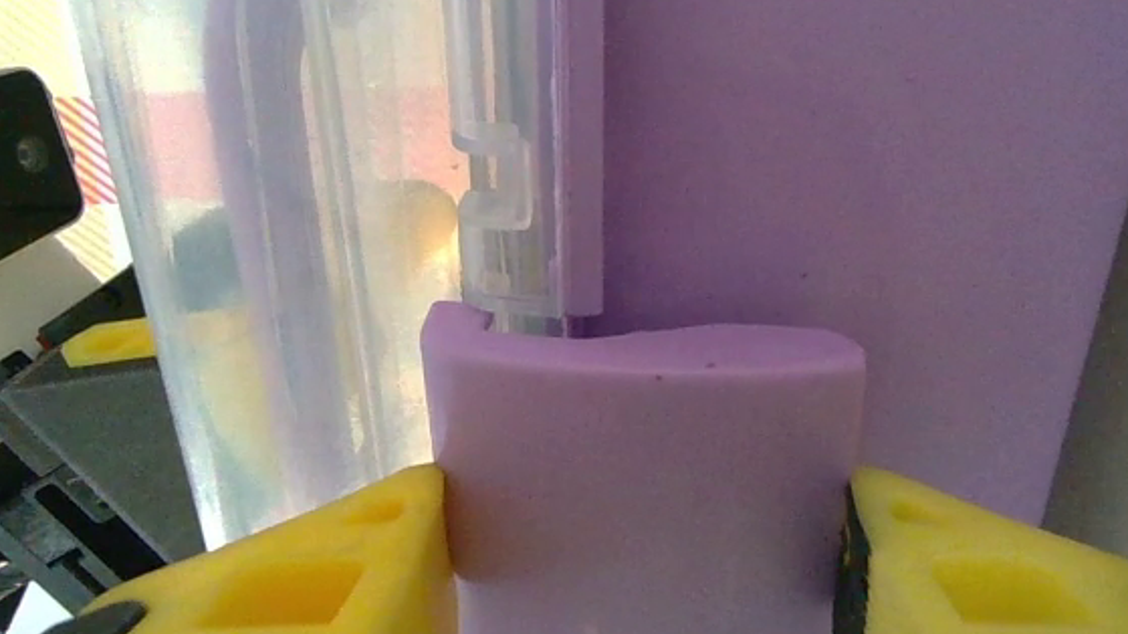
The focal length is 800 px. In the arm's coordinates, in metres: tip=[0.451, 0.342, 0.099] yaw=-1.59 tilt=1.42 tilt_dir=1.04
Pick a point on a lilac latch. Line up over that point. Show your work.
Lilac latch: pixel (642, 475)
Where the gripper would land: (645, 513)
Offset right in the image: about 0.008 m
Offset up in the image: about 0.006 m
Image right, in the arm's axes = (cos(yaw), sin(yaw)) = (cos(-1.59), sin(-1.59)) = (-0.019, -1.000)
Image up, in the arm's axes = (-sin(yaw), cos(yaw)) = (1.000, -0.019)
Move = offset right * image right + offset up * image up = 0.008 * (-0.019, -1.000) + 0.006 * (1.000, -0.019) = (0.006, -0.008) m
Target = tip + move = (0.451, 0.342) + (0.006, -0.008) = (0.457, 0.334) m
Length of the move = sqrt(0.006^2 + (-0.008)^2) = 0.010 m
Lined up to begin with (within 0.02 m)? 0.010 < 0.02, so yes
